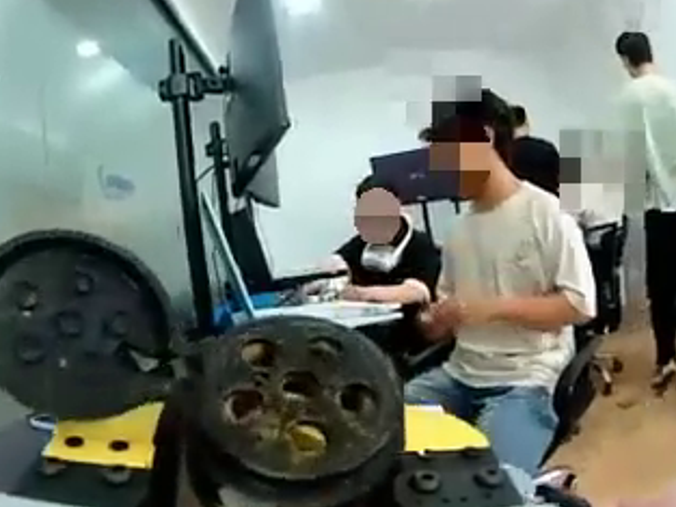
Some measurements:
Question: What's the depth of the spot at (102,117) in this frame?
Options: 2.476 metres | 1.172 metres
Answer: 1.172 metres

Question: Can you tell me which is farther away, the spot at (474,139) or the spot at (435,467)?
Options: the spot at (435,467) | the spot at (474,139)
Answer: the spot at (474,139)

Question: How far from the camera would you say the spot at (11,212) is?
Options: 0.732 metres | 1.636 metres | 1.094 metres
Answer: 0.732 metres

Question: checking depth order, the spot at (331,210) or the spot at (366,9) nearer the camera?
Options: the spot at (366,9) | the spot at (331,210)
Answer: the spot at (366,9)

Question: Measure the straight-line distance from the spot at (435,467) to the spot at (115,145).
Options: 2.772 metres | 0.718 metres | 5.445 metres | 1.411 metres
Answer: 1.411 metres

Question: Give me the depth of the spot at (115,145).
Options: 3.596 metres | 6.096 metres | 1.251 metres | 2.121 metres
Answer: 1.251 metres

